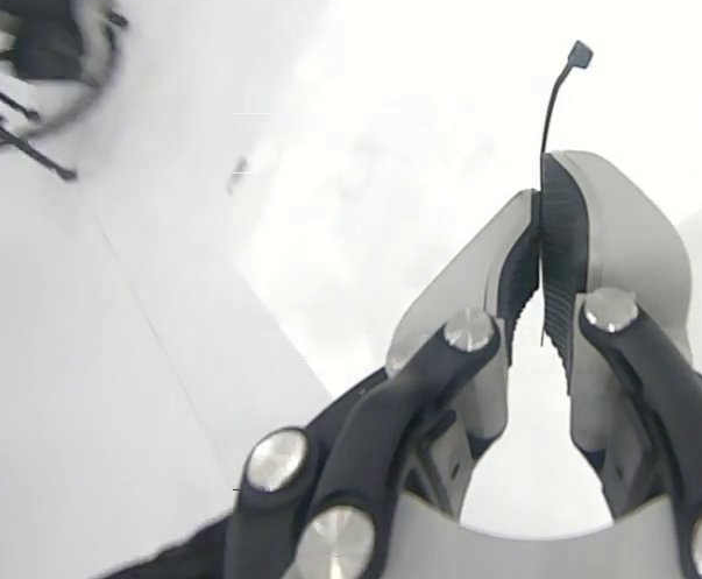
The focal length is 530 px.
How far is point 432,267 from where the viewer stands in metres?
0.371

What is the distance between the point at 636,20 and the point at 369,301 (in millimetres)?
273

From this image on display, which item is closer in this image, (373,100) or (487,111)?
(487,111)

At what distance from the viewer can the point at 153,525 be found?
193.2 cm

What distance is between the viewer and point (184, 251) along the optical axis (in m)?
1.960

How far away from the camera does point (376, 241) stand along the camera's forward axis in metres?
0.409

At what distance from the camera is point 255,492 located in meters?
0.081

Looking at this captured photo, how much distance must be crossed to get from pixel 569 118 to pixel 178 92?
6.470 feet

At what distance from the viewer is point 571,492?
304 millimetres

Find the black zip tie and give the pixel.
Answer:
(581, 56)

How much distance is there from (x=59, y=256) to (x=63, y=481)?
0.805m

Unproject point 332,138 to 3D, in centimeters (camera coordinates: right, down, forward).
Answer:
(-1.4, -12.6, 44.4)

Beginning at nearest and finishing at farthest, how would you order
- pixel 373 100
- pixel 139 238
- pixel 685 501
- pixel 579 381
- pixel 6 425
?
pixel 685 501 < pixel 579 381 < pixel 373 100 < pixel 139 238 < pixel 6 425

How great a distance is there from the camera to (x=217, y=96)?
187.6cm

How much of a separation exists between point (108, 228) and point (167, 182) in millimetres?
351

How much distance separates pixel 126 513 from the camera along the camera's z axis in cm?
203.5

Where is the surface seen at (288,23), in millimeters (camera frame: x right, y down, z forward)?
(-195, -817, 1629)
